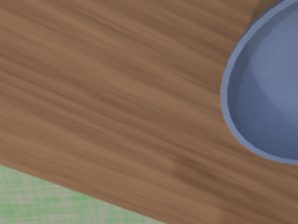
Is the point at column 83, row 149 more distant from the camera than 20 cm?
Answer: yes
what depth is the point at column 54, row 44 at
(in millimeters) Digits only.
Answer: 220
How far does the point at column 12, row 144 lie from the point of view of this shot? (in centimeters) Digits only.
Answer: 25.6
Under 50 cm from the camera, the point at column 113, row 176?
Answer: yes
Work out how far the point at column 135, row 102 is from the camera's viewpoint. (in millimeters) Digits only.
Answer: 242
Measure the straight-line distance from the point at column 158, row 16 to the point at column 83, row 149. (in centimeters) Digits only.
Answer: 9.0
